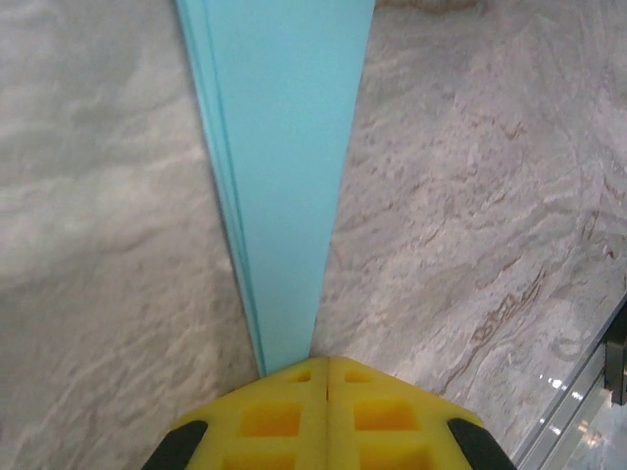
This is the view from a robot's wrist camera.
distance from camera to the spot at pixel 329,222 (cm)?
Close to 8.5 centimetres.
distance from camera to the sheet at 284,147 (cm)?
Close to 7.4 centimetres.
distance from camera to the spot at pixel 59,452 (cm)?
Close to 6.2 centimetres.
